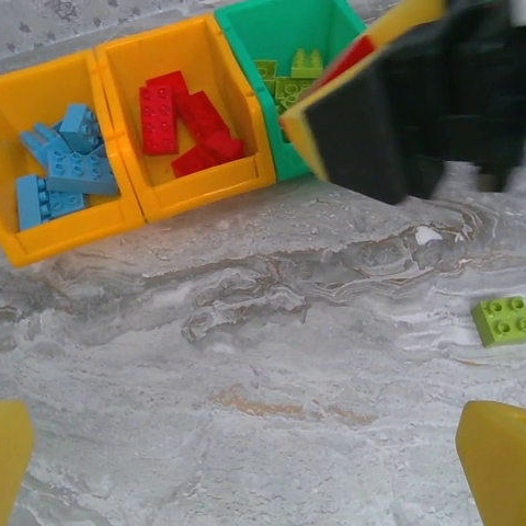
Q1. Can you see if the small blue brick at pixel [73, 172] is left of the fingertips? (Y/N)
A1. Y

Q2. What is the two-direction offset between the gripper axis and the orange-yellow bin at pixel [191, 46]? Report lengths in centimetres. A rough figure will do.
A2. left by 5 centimetres, up by 8 centimetres

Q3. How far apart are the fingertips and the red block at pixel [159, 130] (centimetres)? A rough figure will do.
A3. 37 centimetres

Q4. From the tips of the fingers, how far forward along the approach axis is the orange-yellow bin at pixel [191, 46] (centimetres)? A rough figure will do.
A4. 41 centimetres

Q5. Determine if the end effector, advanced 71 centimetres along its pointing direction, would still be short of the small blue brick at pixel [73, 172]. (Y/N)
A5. N

